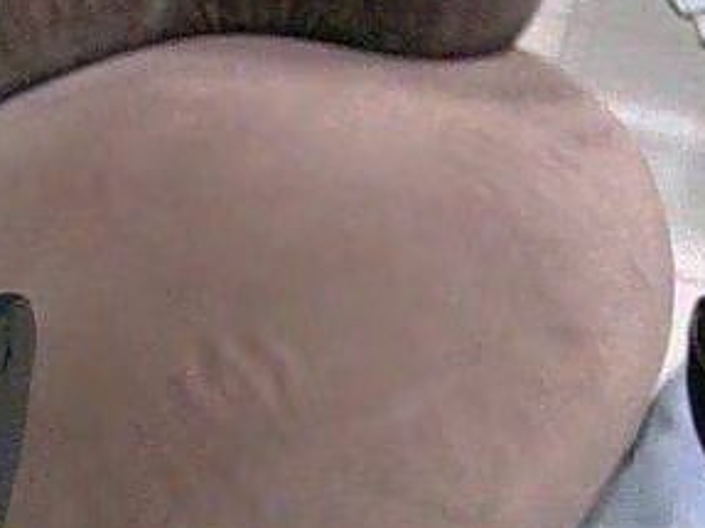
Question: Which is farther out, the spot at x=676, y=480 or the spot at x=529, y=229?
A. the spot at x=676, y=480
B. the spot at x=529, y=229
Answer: B

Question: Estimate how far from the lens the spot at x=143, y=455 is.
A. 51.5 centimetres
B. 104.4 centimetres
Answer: A

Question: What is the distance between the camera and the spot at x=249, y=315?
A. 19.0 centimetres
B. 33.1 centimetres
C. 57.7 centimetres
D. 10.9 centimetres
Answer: C

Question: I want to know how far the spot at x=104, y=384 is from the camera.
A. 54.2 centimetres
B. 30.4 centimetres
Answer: A

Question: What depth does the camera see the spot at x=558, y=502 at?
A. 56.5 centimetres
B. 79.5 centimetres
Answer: A

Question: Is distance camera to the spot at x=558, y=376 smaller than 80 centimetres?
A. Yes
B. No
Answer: A

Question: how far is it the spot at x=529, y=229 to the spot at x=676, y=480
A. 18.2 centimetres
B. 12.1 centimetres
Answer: A

